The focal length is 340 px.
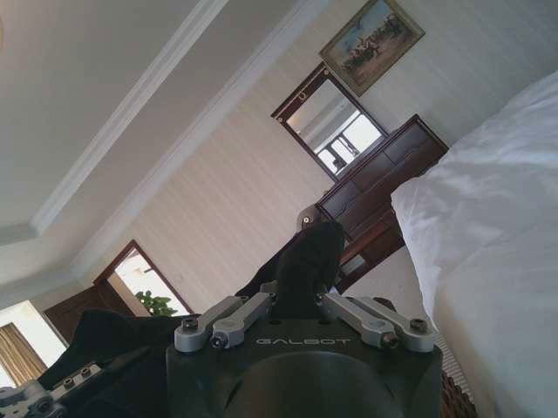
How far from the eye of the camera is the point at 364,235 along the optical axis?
5.320 feet

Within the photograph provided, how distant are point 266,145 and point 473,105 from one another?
200.2 cm

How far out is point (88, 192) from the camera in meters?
3.329

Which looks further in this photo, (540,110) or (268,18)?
(268,18)

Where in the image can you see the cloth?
(305, 256)

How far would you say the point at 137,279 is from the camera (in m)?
4.375

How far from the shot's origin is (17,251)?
3.267m

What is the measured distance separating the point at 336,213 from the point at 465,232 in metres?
2.605

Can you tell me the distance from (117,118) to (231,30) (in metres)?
1.235

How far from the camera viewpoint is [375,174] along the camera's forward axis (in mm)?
2950

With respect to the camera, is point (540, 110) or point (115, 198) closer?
point (540, 110)

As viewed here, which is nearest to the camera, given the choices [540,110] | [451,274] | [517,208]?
[451,274]

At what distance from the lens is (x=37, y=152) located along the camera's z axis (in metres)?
2.614

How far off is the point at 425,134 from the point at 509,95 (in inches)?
36.93

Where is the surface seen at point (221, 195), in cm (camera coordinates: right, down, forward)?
(-59.1, -18.6, 385.4)

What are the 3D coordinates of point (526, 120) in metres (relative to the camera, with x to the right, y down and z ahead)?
(0.607, -0.221, 0.817)

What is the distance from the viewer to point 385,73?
3249 millimetres

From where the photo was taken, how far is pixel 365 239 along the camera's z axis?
1.619 m
